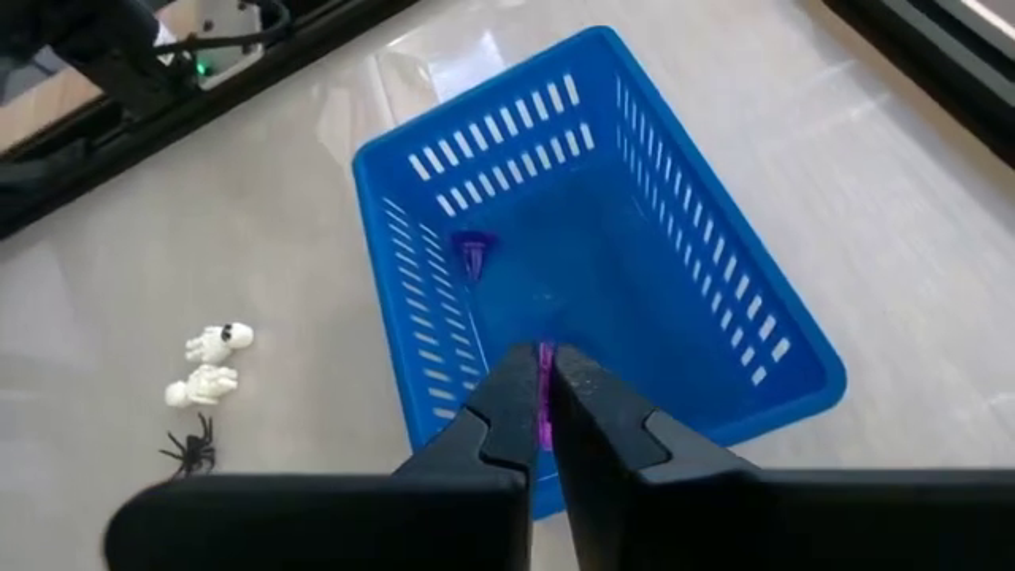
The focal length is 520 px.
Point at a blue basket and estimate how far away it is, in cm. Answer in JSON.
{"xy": [551, 160], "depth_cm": 23.4}
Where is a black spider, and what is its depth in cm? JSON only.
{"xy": [199, 451], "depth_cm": 24.4}
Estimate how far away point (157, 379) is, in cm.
27.5
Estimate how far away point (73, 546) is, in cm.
24.7
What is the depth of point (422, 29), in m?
0.33
